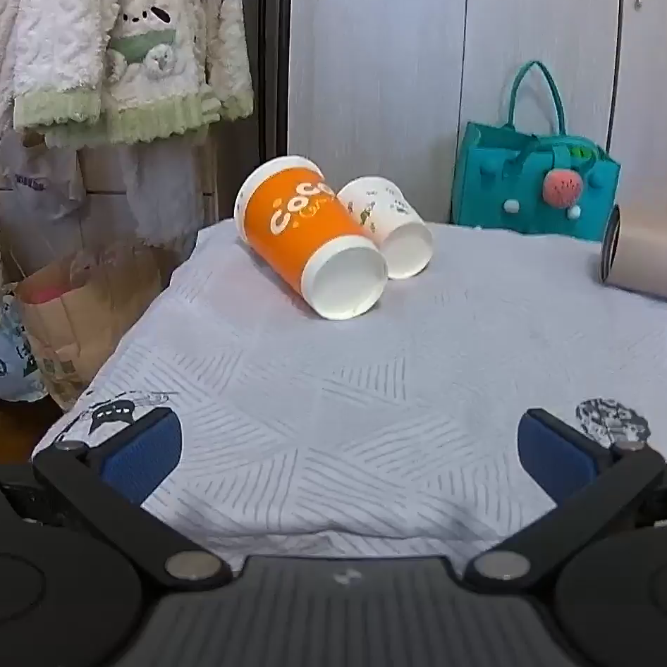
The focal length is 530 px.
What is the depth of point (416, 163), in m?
1.024
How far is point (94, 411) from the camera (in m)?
0.250
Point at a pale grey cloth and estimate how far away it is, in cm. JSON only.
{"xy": [366, 435], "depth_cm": 25.0}
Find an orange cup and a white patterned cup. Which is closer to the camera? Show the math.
Orange cup: at (292, 218), depth: about 36.7 cm
White patterned cup: at (378, 206), depth: about 42.3 cm
Compare the depths: 36.7 < 42.3
Closer to the camera: orange cup
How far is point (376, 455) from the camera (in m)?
0.236
